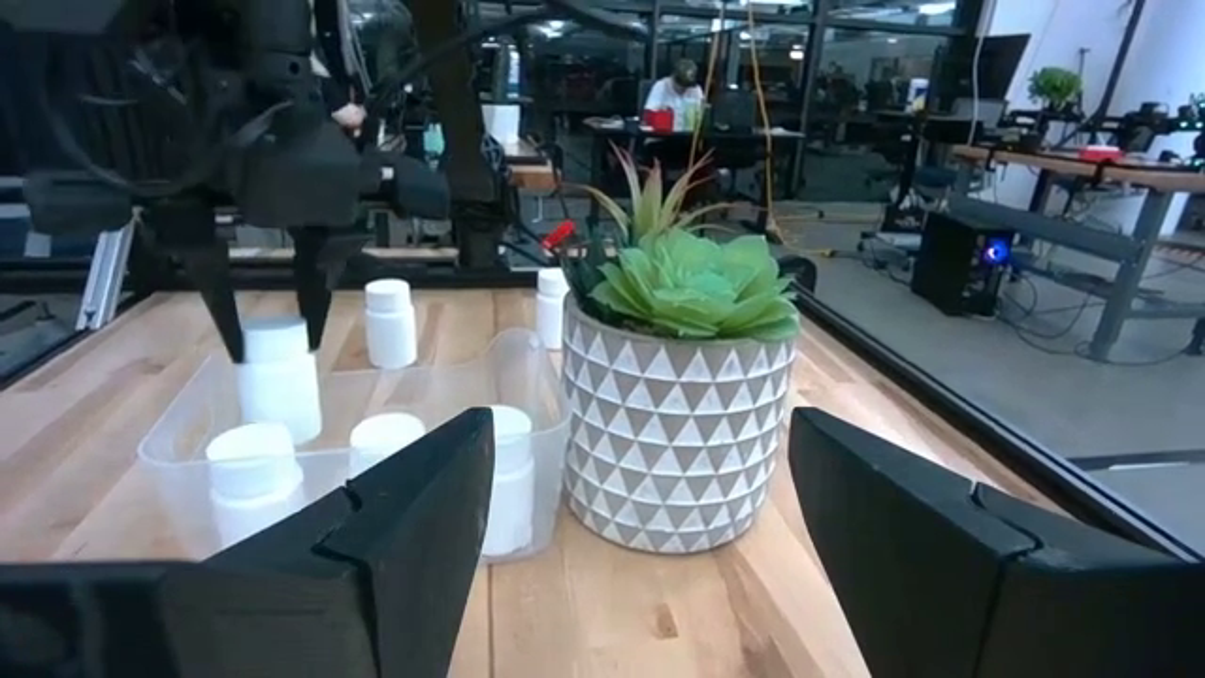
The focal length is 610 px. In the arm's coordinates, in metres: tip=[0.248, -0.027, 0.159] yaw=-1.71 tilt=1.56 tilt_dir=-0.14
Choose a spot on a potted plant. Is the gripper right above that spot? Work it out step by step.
Potted plant: pixel (680, 309)
Going straight down, the gripper lands: below the image
Gap right in the image ~ 0.028 m
Gap up in the image ~ 0.177 m
Image right, in the arm's axes = (cos(yaw), sin(yaw)) = (cos(-1.71), sin(-1.71)) = (-0.139, -0.990)
Image up, in the arm's axes = (-sin(yaw), cos(yaw)) = (0.990, -0.139)
Move = gap right * image right + gap up * image up = 0.028 * (-0.139, -0.990) + 0.177 * (0.990, -0.139) = (0.171, -0.052) m
Goal = tip + move = (0.248, -0.027) + (0.171, -0.052) = (0.419, -0.079) m
Distance to move = sqrt(0.171**2 + (-0.052)**2) = 0.179 m
Lined up (within 0.02 m)? 0.179 >= 0.02, so no
